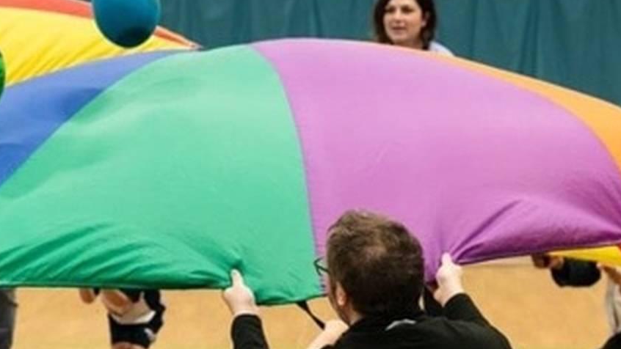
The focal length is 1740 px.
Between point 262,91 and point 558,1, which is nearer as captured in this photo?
point 262,91

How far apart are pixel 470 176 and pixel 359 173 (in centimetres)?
27

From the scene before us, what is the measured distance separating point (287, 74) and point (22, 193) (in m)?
0.89

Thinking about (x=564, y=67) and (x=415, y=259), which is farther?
(x=564, y=67)

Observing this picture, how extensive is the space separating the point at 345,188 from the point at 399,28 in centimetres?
187

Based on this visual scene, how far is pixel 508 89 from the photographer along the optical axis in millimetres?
4750

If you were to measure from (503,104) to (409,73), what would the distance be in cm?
28

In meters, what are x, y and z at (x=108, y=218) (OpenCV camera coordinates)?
(-0.47, 0.10, 4.01)

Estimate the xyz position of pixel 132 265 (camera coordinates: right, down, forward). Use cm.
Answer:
(-40, 20, 390)

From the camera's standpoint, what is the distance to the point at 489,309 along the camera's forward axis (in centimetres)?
1044

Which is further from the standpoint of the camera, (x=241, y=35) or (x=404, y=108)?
(x=241, y=35)

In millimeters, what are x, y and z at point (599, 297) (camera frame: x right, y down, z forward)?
(1810, 775, 11127)

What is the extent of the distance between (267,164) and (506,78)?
931 millimetres

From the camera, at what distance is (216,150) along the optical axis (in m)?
4.30

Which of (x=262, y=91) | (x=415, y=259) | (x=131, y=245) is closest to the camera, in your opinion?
(x=415, y=259)

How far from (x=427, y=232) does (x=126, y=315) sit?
10.1ft

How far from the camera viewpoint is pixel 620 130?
4561mm

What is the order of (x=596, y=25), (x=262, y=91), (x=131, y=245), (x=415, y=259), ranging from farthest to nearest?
1. (x=596, y=25)
2. (x=262, y=91)
3. (x=131, y=245)
4. (x=415, y=259)

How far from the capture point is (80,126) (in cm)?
449

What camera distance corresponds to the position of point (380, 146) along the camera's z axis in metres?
4.34

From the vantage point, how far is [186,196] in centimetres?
410

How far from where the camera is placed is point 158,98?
4.57 meters

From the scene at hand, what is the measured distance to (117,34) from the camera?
4697mm
